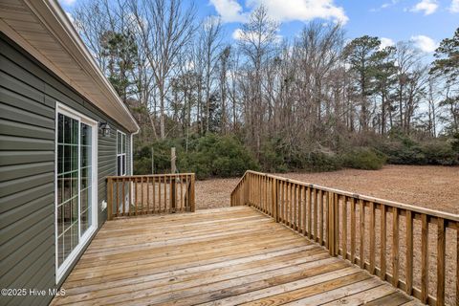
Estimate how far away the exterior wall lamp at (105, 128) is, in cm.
428.9
